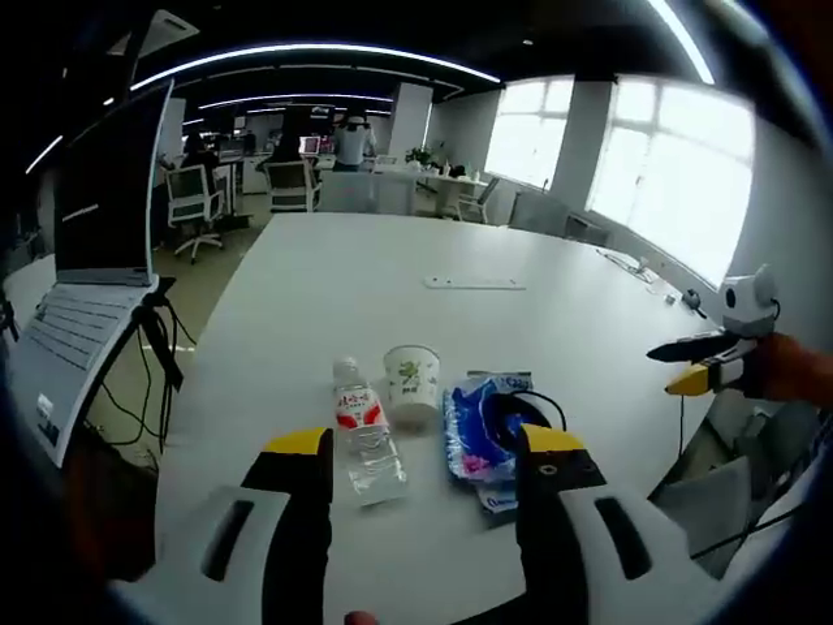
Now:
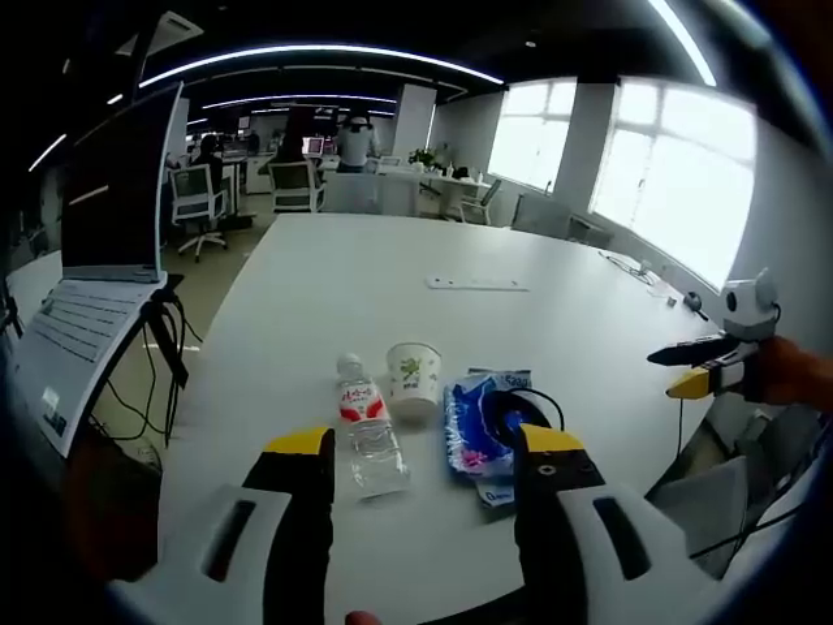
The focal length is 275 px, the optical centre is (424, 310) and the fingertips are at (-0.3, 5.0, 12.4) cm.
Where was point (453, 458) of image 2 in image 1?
[453, 464]
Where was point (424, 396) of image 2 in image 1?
[424, 401]
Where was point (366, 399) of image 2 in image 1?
[363, 405]
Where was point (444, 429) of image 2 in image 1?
[444, 434]
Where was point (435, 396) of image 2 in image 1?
[434, 400]
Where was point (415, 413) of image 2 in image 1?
[414, 418]
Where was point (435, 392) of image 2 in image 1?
[434, 396]
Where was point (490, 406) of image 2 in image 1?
[490, 410]
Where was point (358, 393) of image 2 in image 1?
[355, 399]
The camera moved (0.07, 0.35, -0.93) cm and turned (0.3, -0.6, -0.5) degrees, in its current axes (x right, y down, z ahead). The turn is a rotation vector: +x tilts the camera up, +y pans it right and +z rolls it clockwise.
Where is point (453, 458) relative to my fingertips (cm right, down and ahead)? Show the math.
In image 1: (453, 464)
Lens distortion: too large to triangulate
Depth by eye ≈ 26.3 cm
Right of the camera ≈ 3.1 cm
Down from the camera ≈ 15.9 cm
Offset = (right, down, depth) − fingertips = (3.1, 15.9, 26.3) − (-0.3, 5.0, 12.4) = (3.4, 10.9, 13.9) cm
Between the fingers? no
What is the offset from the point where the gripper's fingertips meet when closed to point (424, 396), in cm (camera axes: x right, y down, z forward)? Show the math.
In image 1: (424, 401)
Lens distortion: small
Without the rotation = (424, 401) rotated by (-0.3, 0.6, 0.5) degrees = (426, 403)
Parallax in y = 403 − 396 = 7 px, too small to triangulate
Depth by eye ≈ 29.4 cm
Right of the camera ≈ 0.0 cm
Down from the camera ≈ 9.5 cm
Offset = (right, down, depth) − fingertips = (0.0, 9.5, 29.4) − (-0.3, 5.0, 12.4) = (0.3, 4.5, 17.0) cm
Between the fingers? no
